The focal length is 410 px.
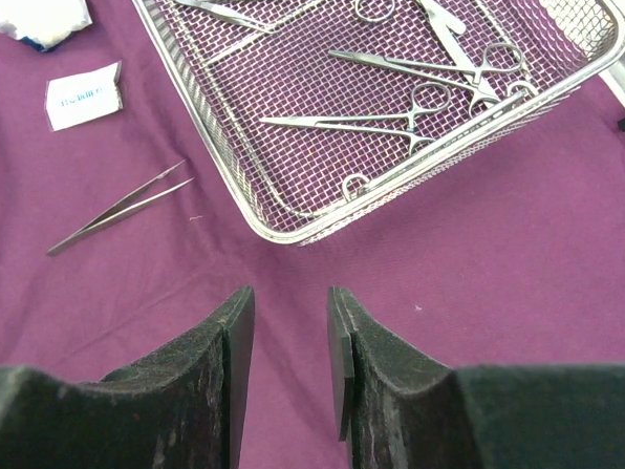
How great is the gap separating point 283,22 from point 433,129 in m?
0.148

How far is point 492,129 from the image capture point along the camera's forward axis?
0.234m

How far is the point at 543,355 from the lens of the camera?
274mm

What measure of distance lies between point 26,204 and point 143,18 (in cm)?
17.9

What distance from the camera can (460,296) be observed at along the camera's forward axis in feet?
0.940

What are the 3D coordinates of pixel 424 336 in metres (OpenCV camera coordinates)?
(0.077, 0.070, 0.284)

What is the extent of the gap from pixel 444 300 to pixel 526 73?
17.8 centimetres

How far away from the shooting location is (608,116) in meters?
0.297

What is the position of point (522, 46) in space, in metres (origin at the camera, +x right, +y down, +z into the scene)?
(0.157, -0.140, 0.309)

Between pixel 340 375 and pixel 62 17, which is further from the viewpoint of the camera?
pixel 62 17

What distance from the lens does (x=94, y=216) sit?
1.061 ft

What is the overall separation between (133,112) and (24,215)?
0.400 ft

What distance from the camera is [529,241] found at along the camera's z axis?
11.35 inches

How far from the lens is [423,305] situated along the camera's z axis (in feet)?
0.945

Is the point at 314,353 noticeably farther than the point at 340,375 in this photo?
Yes

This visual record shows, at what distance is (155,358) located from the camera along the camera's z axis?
0.277 feet

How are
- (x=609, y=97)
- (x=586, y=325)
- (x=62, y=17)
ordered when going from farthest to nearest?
(x=62, y=17)
(x=609, y=97)
(x=586, y=325)
